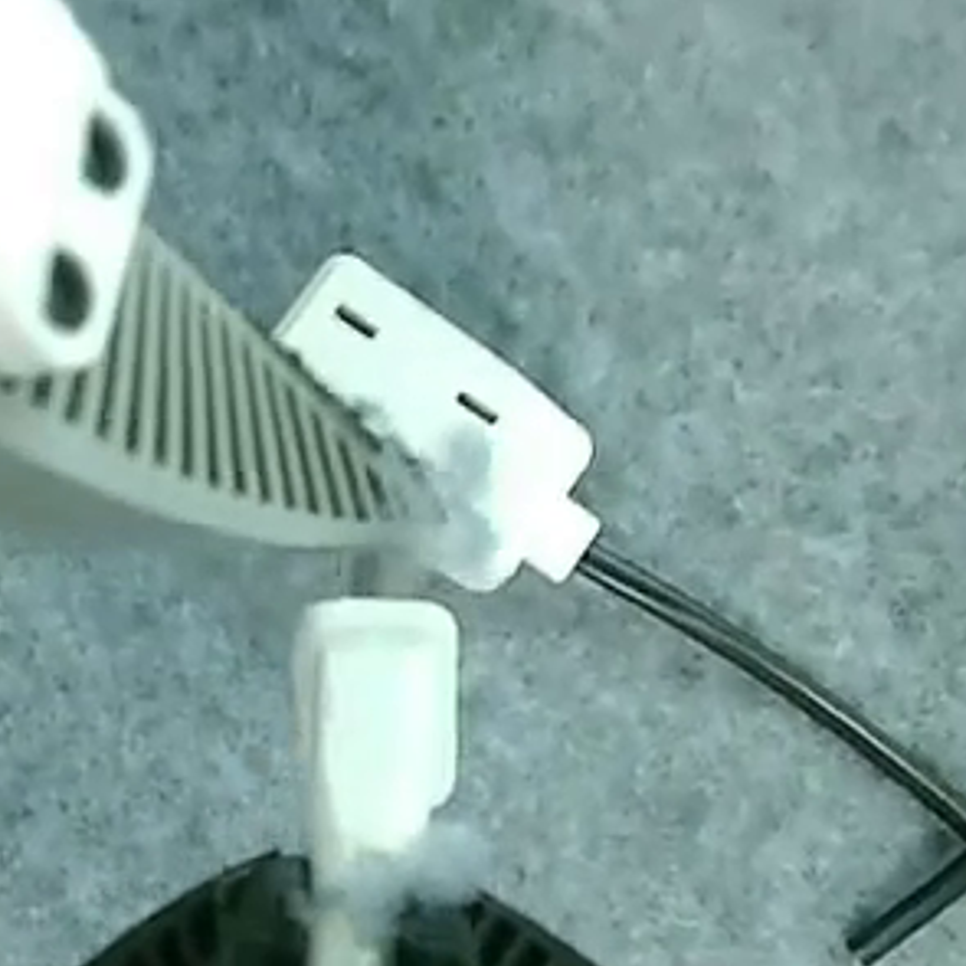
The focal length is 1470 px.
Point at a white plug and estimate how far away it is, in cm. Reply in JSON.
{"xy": [502, 456], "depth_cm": 21.4}
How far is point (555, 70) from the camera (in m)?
0.239
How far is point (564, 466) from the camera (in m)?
0.216
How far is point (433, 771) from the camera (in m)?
0.132
